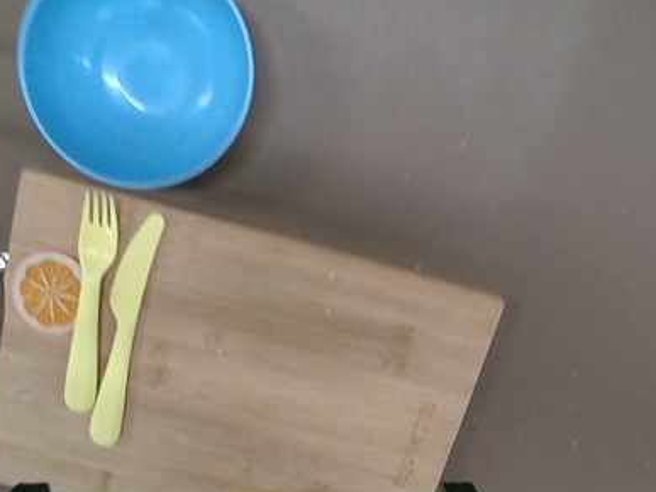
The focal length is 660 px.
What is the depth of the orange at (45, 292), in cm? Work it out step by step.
Actual size ~ 5.5 cm
Edge pixels: (39, 329), (52, 252)
Size in the image = sqrt((52 - 39)**2 + (329 - 252)**2) = 78 px
Distance from the camera = focal length * actual size / size in the image = 660 * 5.5 / 78 = 46.5 cm
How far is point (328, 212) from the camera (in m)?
0.44
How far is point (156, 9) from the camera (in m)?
0.39
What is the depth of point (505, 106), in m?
0.42
